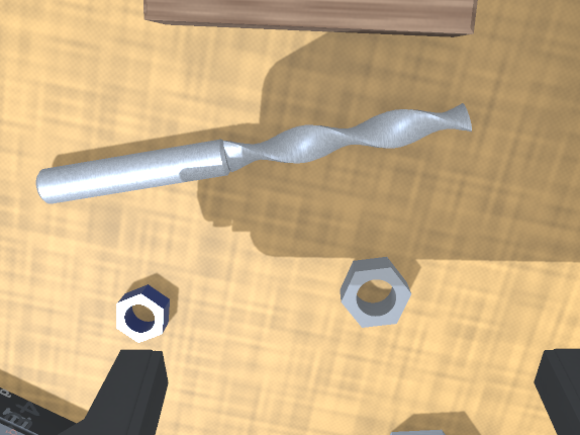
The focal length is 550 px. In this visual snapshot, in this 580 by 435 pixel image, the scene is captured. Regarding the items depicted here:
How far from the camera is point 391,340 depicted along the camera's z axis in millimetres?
158

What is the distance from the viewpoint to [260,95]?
141 millimetres

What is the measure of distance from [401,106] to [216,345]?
0.08 m

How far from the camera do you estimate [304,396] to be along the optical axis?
16.4 cm

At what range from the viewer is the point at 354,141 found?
13.4 cm

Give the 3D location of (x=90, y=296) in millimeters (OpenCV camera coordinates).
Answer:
(-57, 22, 158)

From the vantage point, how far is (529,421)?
163mm

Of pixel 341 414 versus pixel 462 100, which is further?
pixel 341 414

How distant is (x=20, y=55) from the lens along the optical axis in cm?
14.1

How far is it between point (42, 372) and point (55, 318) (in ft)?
0.06

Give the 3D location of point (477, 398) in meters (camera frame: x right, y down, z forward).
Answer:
(0.055, 0.053, 0.161)

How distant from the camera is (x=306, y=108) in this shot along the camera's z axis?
0.14 meters

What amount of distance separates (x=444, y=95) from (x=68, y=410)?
0.14 meters

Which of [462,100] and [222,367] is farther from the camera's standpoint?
[222,367]

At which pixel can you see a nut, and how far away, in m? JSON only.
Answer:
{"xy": [380, 309], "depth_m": 0.150}

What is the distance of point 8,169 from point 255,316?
7.8cm

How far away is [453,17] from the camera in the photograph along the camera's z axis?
0.12 meters
